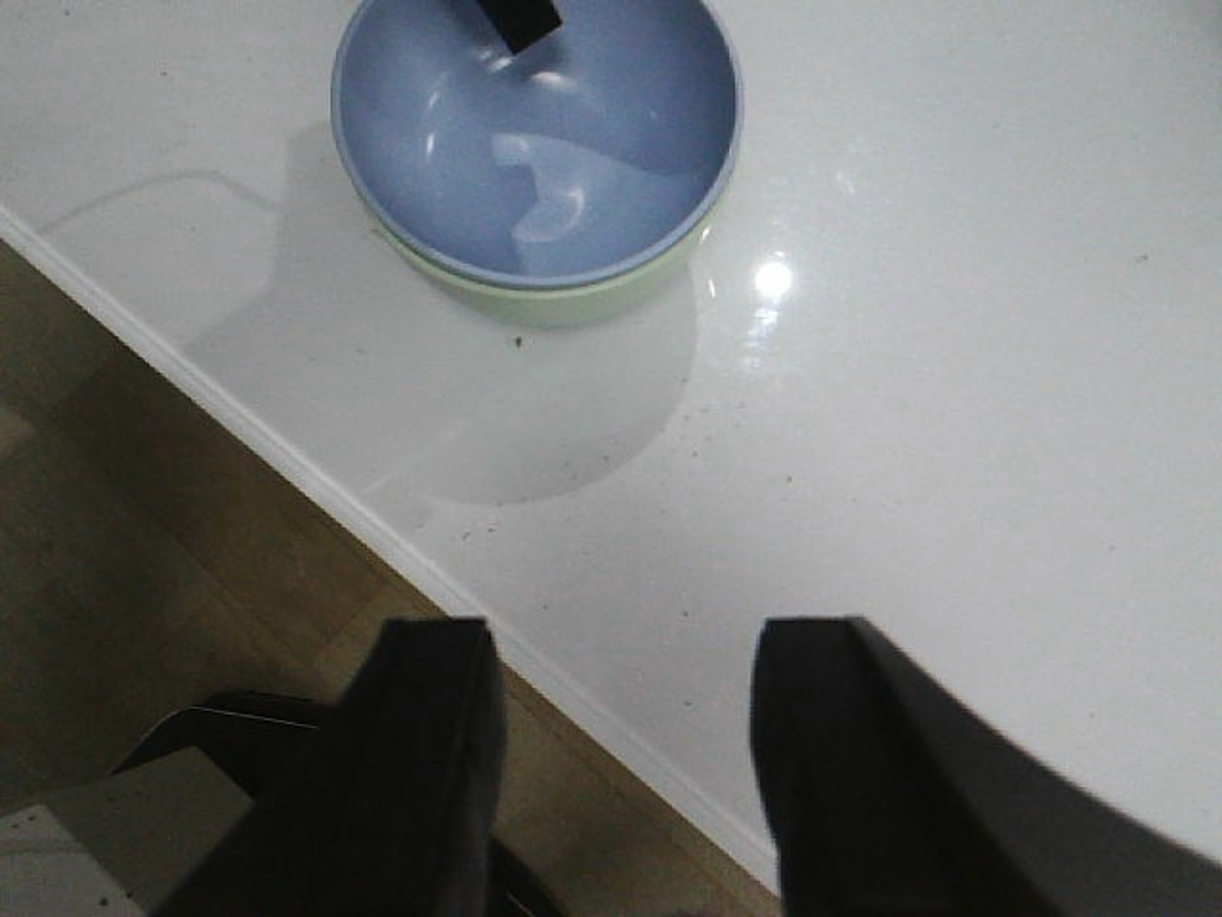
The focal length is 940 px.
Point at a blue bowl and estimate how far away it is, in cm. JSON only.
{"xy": [548, 167], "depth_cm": 37.7}
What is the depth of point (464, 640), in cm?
10.1
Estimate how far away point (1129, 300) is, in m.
0.36
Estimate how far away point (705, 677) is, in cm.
31.0
